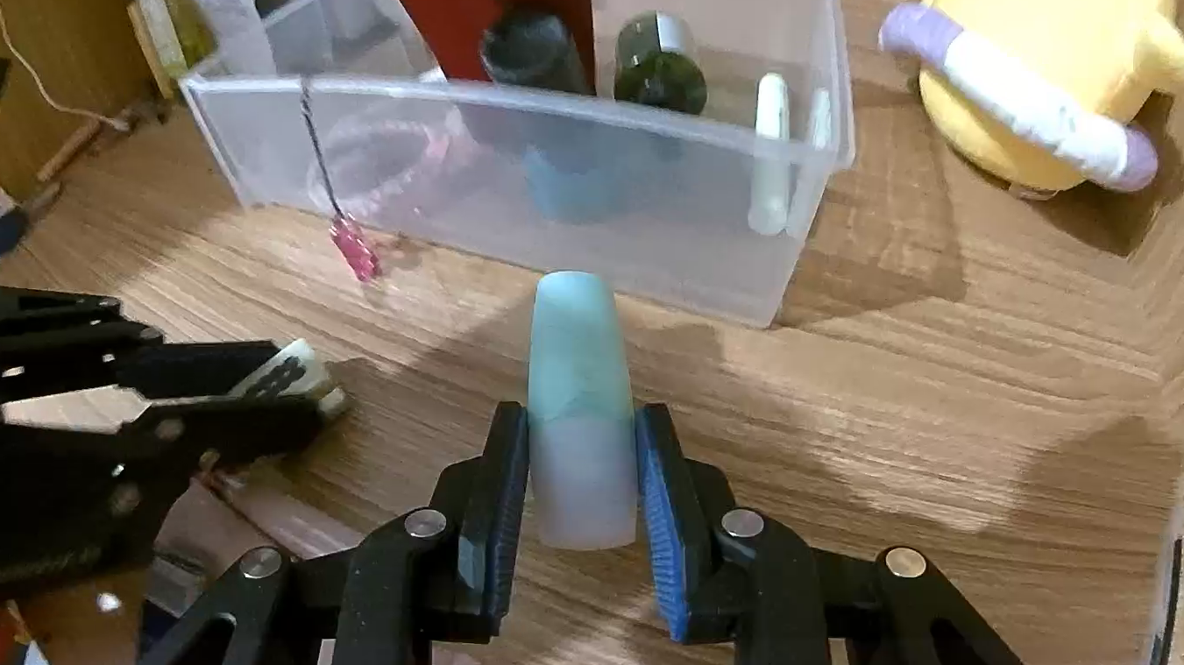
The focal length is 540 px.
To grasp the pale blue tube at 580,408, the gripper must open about 2.3 cm.
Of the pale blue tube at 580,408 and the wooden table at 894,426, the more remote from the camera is the wooden table.
